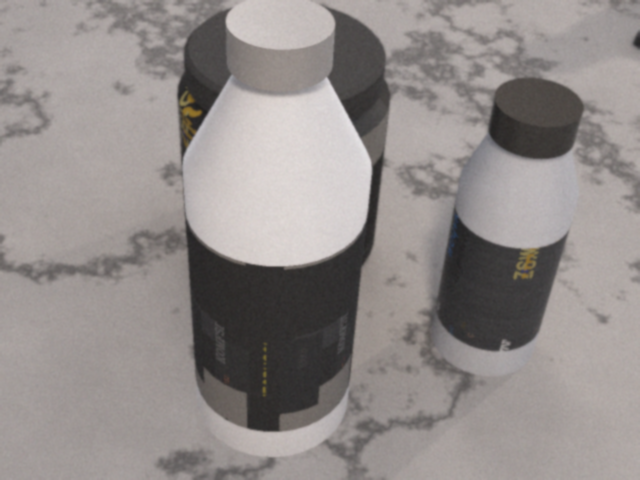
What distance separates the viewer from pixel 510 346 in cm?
36.8

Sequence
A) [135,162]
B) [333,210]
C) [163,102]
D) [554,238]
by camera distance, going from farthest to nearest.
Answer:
[163,102] > [135,162] > [554,238] > [333,210]

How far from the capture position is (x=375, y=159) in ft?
1.241

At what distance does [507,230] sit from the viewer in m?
0.328

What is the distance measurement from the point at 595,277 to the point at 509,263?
10.5cm

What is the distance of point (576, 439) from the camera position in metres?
0.358

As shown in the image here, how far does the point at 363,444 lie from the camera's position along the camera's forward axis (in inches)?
13.84

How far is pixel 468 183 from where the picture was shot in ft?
1.097

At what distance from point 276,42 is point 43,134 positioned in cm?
26.9

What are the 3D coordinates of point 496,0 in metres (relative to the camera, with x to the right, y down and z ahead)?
(0.116, -0.158, 0.620)

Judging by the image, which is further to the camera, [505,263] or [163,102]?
[163,102]

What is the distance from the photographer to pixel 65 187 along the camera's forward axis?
455 mm

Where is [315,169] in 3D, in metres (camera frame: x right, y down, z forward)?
(-0.001, -0.020, 0.269)

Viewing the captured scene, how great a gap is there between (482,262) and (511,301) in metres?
0.021

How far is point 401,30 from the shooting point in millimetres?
585

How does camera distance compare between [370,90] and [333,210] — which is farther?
[370,90]

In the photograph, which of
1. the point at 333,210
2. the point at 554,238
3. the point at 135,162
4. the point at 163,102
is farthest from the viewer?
the point at 163,102

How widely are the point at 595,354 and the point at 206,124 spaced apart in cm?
20.2

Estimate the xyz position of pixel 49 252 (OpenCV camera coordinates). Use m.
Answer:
(-0.121, 0.006, 0.421)

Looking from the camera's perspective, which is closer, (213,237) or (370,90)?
(213,237)

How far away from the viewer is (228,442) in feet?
1.138

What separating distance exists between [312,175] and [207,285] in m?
0.056

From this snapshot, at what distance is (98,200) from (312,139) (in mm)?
210
